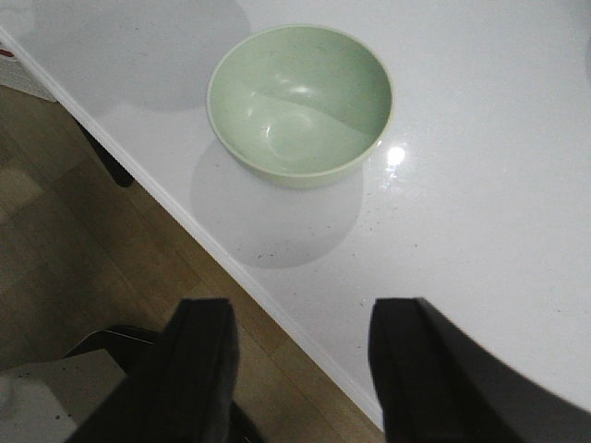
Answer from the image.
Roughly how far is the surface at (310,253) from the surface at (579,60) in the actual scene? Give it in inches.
12.0 in.

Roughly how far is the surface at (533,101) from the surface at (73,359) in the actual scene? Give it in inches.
30.1 in.

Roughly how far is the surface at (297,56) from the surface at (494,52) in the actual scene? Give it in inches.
7.5 in.

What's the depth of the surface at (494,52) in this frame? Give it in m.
0.417 m.

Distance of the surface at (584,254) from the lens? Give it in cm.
33.7 cm.

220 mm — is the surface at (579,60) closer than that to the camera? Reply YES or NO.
NO.

